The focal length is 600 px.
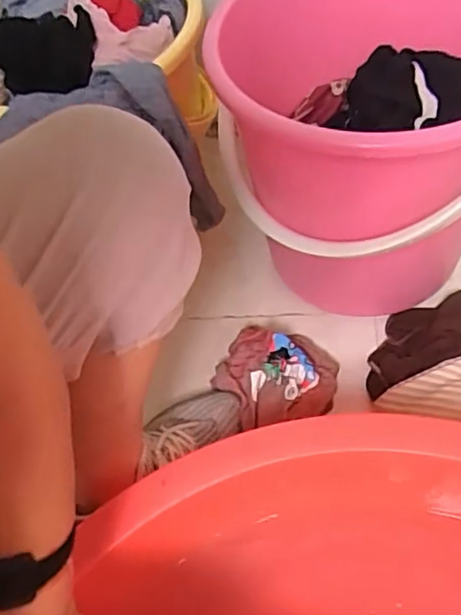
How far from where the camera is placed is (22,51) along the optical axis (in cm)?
67.2

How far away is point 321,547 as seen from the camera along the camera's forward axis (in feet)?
1.858

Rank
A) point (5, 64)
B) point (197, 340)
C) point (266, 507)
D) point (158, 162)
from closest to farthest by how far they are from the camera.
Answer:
point (158, 162)
point (266, 507)
point (5, 64)
point (197, 340)

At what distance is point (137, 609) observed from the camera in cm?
54.5

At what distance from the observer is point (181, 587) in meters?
0.556

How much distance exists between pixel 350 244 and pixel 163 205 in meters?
0.259

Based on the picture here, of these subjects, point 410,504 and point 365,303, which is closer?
point 410,504

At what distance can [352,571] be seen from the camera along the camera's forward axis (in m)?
0.562

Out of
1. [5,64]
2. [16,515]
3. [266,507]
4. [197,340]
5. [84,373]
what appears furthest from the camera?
[197,340]

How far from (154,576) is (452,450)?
0.977ft

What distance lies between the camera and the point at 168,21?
2.272ft

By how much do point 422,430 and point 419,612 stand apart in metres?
0.186

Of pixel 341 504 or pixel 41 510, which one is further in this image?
pixel 341 504

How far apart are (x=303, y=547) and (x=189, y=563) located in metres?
0.112

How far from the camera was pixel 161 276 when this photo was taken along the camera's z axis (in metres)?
0.410

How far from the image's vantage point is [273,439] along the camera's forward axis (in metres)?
0.519

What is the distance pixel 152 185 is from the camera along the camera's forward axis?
40.1cm

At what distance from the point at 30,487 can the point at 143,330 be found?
0.148m

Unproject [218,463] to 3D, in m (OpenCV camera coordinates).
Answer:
(-0.010, 0.137, 0.514)

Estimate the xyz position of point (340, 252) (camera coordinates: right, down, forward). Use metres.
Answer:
(0.112, -0.054, 0.606)

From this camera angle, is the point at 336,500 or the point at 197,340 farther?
the point at 197,340

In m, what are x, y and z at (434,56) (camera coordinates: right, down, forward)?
(0.244, -0.296, 0.720)

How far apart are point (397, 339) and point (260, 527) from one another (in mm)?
305
